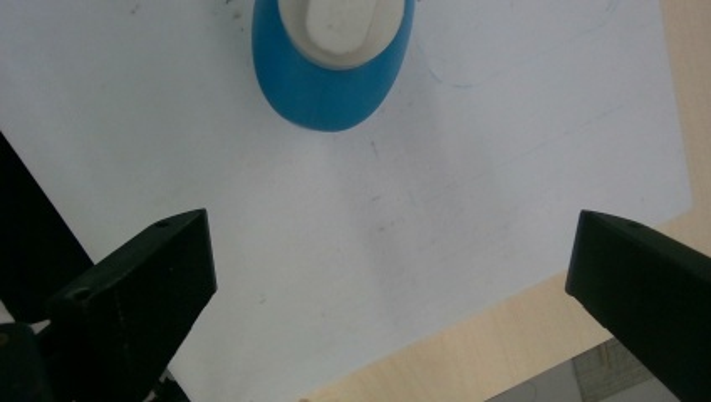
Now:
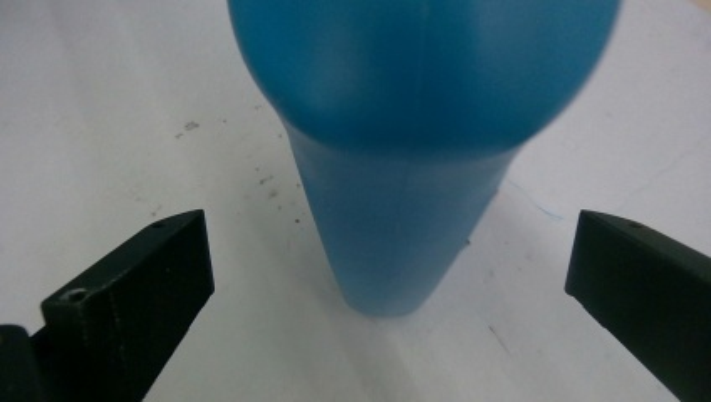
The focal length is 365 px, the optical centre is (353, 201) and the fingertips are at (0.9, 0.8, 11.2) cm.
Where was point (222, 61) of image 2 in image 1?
out of view
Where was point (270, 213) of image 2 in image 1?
[234, 33]
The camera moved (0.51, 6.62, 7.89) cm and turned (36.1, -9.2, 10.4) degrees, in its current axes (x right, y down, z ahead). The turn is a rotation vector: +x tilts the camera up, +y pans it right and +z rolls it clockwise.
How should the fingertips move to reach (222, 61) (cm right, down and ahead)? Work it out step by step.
Same point in image 1: out of view, so can't triangulate
Estimated depth ~ 24.9 cm
Right of the camera ~ -9.1 cm
Down from the camera ~ -9.7 cm
From the fingertips = (right, down, depth) - fingertips = (-9.1, -9.7, 24.9) - (0.9, 0.8, 11.2) = (-10.0, -10.5, 13.7) cm
Between the fingers? no
